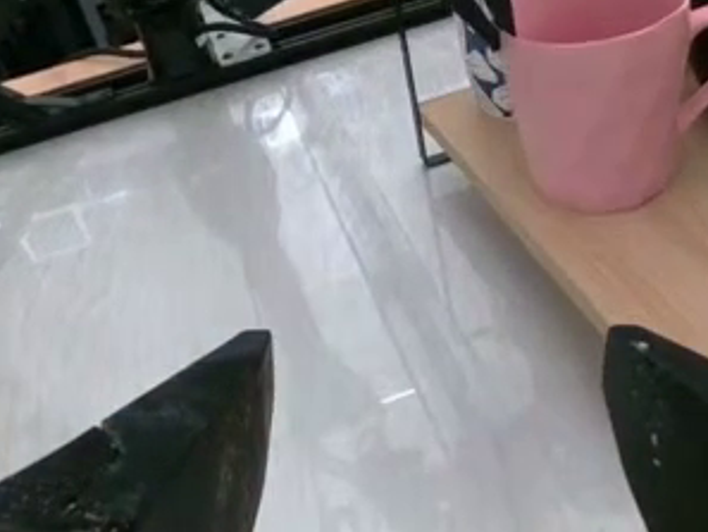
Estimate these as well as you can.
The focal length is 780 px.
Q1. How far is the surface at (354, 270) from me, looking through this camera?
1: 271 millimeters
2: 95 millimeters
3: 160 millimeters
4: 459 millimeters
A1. 4

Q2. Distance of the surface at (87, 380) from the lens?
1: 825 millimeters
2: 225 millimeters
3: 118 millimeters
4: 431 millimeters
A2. 4

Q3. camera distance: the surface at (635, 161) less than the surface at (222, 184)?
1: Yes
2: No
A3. 1

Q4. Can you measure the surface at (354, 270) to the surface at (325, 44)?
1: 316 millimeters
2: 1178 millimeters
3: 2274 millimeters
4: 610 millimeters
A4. 1

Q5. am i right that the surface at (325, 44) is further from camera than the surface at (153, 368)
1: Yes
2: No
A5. 1

